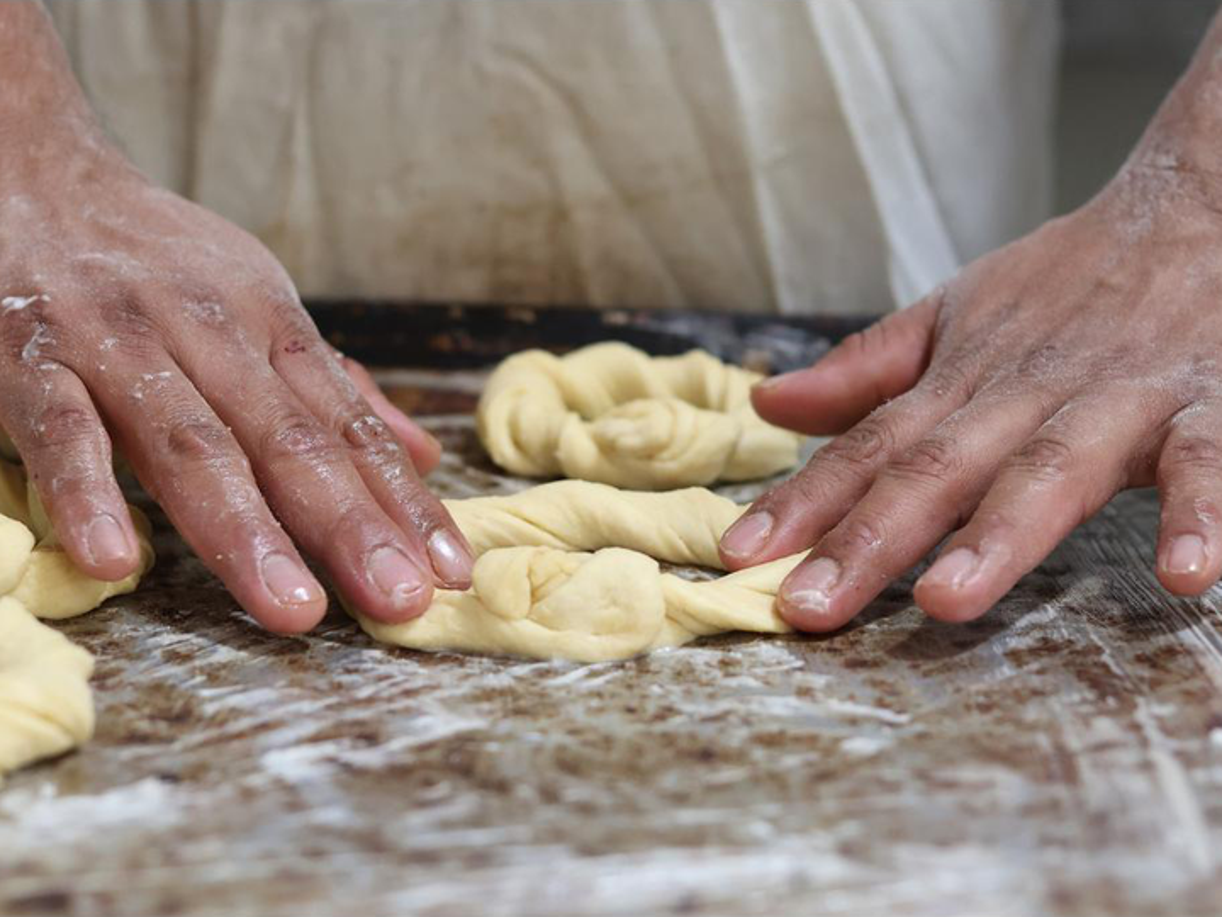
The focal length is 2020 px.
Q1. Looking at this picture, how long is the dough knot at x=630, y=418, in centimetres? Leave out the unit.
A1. 11.1

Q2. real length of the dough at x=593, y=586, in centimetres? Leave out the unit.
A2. 12.2

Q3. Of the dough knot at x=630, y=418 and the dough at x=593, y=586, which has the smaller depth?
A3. dough

